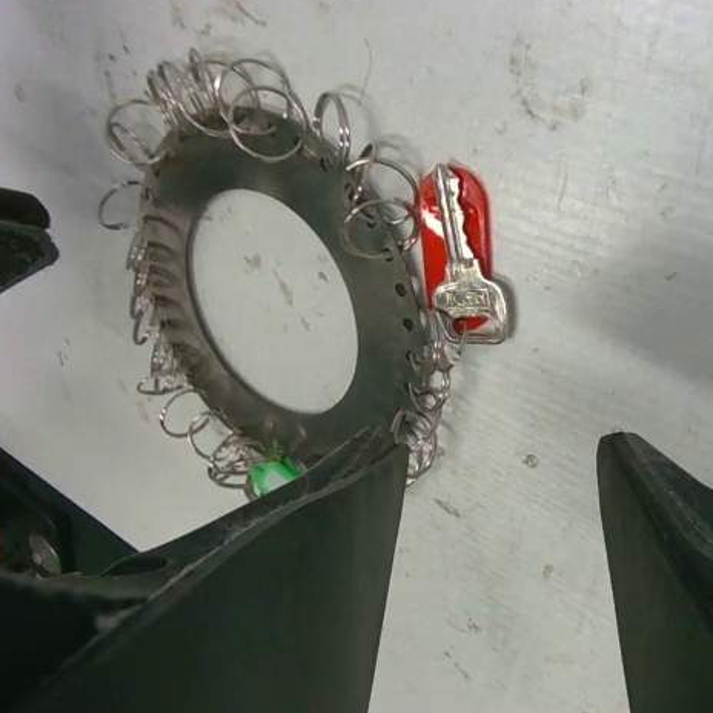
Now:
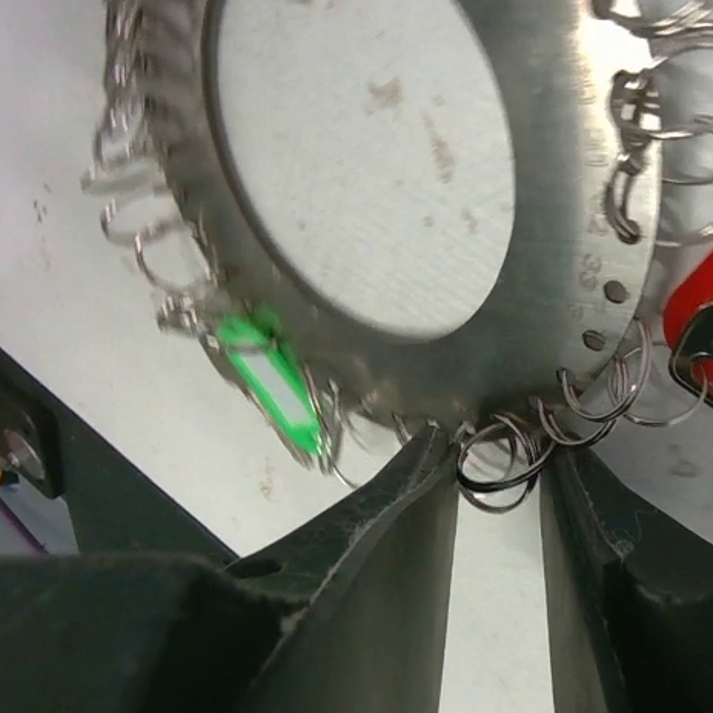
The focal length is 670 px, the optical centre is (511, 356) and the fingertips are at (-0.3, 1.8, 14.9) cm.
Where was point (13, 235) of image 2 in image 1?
[40, 377]
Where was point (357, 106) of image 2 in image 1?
[241, 269]
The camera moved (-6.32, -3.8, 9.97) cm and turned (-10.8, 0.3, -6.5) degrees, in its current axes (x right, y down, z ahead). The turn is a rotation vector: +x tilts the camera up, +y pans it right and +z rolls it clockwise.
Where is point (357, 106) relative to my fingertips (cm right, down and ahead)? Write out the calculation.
Same point in image 1: (241, 269)
Lens distortion: small
With the camera's turn undone = (241, 269) rotated by (10.8, -0.3, 6.5) degrees = (243, 103)
Disparity in x = 243 - 357 = -114 px
Pixels from centre = 243 - 511 = -268 px
Depth = (focal length · move right - pixels from centre · move ahead) / disparity = (670 · (-6.32) - (-268) · 9.97) / (-114) = (-4234.4 - (-2671.96)) / (-114) = -1562.44 / (-114) = 13.7 cm
Right of the camera = (x - centre x) · depth / focal length = (357 - 511) · 13.7 / 670 = -3.1 cm
Down from the camera = (y - centre y) · depth / focal length = (106 - 356) · 13.7 / 670 = -5.1 cm
Offset = (right, down, depth) - fingertips = (-3.1, -5.1, 13.7) - (-0.3, 1.8, 14.9) = (-2.8, -6.9, -1.2) cm
If I closed now, would that point be between the fingertips? no
